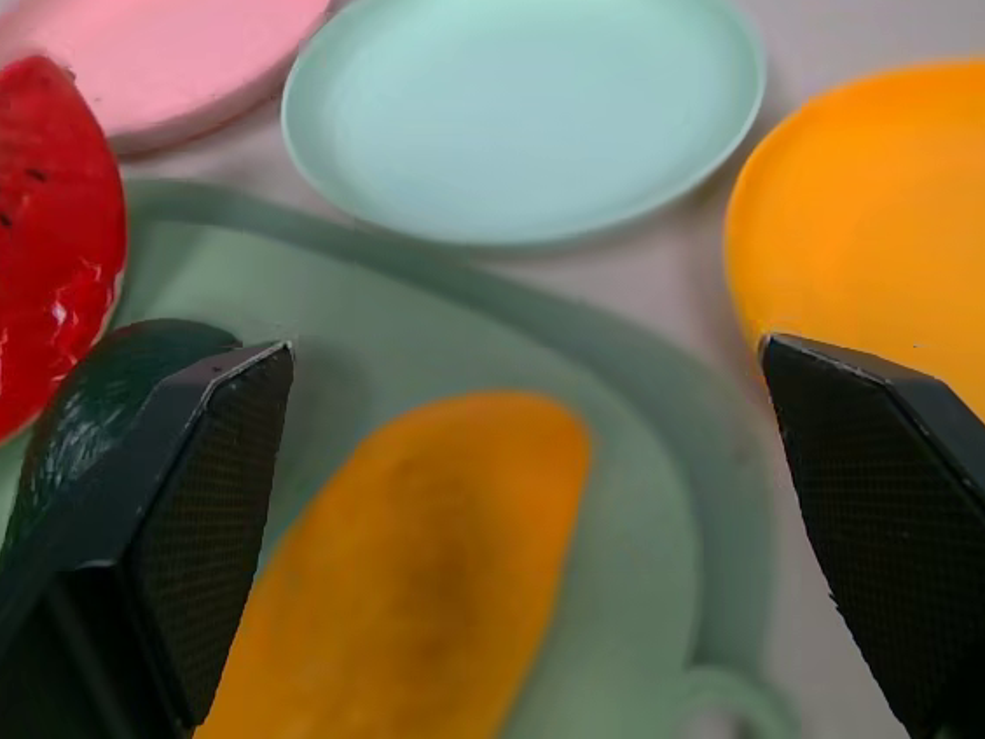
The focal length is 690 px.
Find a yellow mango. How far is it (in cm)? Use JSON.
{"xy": [399, 612], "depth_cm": 14.1}
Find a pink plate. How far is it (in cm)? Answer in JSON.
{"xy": [177, 27], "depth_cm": 36.7}
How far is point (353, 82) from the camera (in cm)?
31.2
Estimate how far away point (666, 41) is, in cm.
29.6
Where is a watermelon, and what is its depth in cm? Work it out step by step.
Pixel: (14, 179)
Endpoints: (17, 62), (17, 430)
Span in pixels = 430 - 62 = 368 px
True span ≈ 12.2 cm
Depth = focal length · true span / span in pixels = 690 · 12.2 / 368 = 22.9 cm
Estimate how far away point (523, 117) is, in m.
0.285
